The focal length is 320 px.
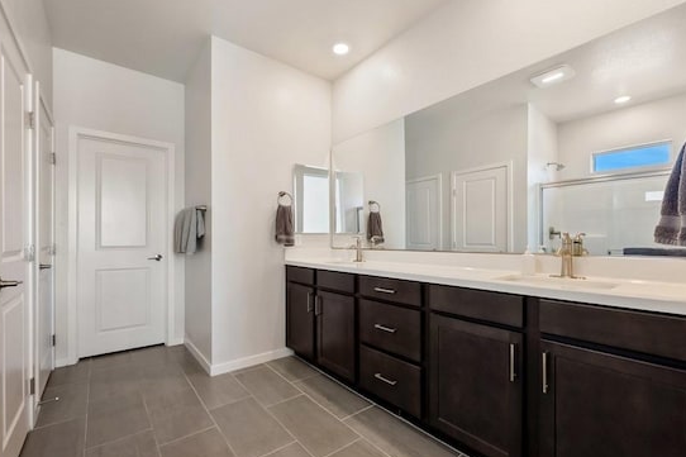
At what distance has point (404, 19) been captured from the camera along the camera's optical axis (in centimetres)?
242

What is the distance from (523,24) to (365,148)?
1.37 m

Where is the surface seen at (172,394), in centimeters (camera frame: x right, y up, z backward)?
(-118, -115, -211)

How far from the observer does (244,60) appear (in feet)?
8.92

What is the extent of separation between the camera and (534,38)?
1.83 metres

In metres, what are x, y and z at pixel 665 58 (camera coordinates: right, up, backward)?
(1.37, 0.72, -1.46)

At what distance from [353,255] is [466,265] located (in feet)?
3.66

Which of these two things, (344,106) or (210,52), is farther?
(344,106)

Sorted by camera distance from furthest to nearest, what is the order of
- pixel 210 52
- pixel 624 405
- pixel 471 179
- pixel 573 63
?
pixel 210 52, pixel 471 179, pixel 573 63, pixel 624 405

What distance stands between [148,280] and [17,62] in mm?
2035

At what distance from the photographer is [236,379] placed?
7.80ft

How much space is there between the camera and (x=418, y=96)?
2440 mm

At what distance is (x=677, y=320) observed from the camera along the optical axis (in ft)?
3.34

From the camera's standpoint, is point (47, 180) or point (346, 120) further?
point (346, 120)

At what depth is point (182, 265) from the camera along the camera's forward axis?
10.4 feet

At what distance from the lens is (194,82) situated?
9.74 feet

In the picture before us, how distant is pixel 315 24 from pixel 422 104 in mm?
1002

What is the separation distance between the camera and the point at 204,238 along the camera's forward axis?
269 centimetres

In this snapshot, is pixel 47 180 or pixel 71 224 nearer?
pixel 47 180

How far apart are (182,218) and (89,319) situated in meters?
1.24

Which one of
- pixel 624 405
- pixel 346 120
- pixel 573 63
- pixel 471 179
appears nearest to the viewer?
pixel 624 405

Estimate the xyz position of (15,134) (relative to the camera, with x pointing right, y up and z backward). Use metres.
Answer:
(-1.59, 0.45, -1.48)

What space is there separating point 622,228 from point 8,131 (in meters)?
2.83
